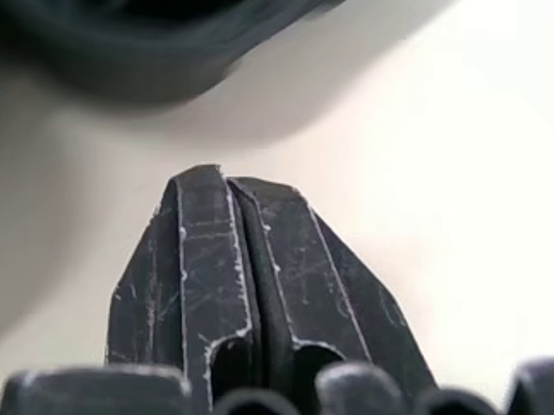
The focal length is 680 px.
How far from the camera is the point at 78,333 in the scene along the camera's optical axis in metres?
0.111

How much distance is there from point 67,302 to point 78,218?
0.050 feet

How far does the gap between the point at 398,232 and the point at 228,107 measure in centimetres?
4.2

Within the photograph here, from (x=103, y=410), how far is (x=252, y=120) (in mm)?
95

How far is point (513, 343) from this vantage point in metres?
0.136

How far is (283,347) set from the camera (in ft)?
0.212

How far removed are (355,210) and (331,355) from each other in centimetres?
7.5

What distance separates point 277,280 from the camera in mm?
70

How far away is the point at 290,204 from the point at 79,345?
0.163ft

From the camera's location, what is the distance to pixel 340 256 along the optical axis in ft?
0.253

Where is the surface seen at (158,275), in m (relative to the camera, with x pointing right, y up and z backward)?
(-0.013, -0.007, -0.072)

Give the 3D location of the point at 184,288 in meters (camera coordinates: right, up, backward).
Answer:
(-0.009, -0.008, -0.068)

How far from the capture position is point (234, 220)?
0.079 metres

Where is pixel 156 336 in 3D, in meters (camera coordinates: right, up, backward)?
(-0.011, -0.012, -0.064)

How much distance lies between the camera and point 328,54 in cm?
15.0

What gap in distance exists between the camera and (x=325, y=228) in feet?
0.266

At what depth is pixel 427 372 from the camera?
6.4 cm
